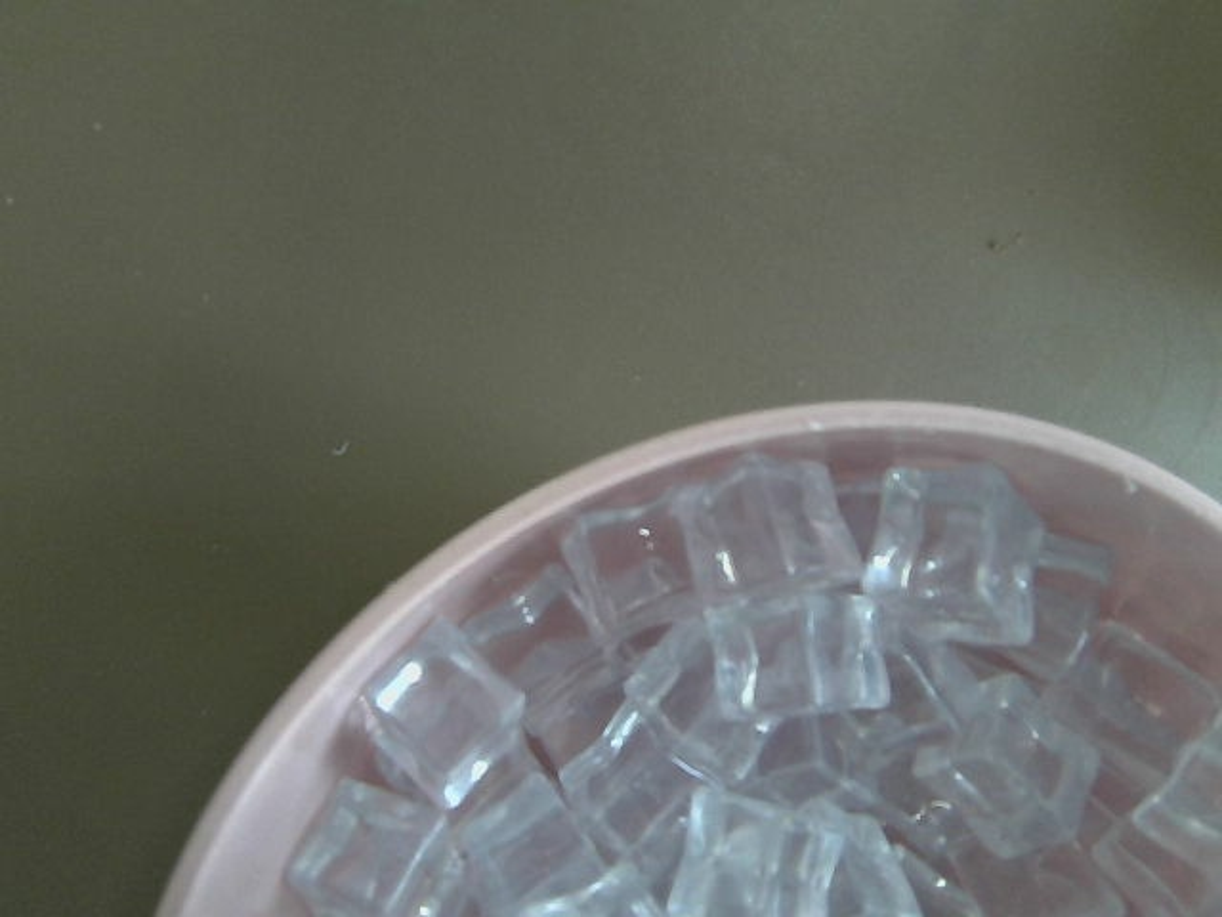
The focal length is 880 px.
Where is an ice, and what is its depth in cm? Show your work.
Position in the image: (443, 717)
Endpoints: (394, 764), (490, 668)
Size in the image = √((490 − 394)² + (764 − 668)²) = 136 px
True size ≈ 2.4 cm
Depth = focal length × true size / size in the image = 880 × 2.4 / 136 = 15.5 cm
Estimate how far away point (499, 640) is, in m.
0.164
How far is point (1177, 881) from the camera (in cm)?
15.7
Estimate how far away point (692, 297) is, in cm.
21.5
